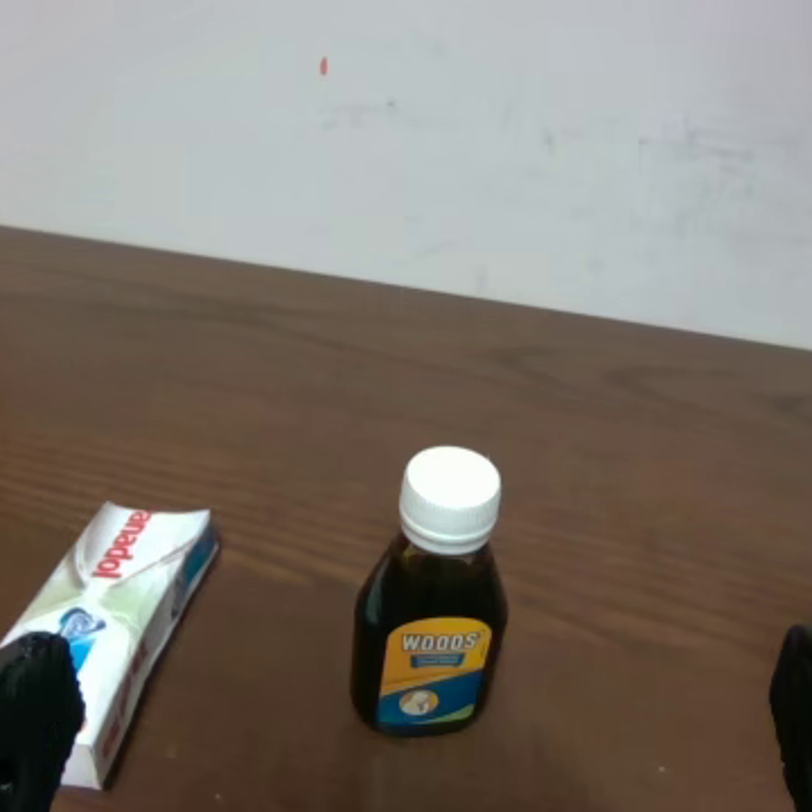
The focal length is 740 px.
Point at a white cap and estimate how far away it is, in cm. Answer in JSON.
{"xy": [452, 474], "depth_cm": 22.1}
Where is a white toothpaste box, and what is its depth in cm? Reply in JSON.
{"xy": [111, 601], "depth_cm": 26.9}
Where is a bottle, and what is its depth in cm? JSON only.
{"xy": [431, 612], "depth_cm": 23.2}
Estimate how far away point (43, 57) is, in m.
0.58
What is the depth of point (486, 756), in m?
0.26
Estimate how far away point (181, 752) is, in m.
0.26
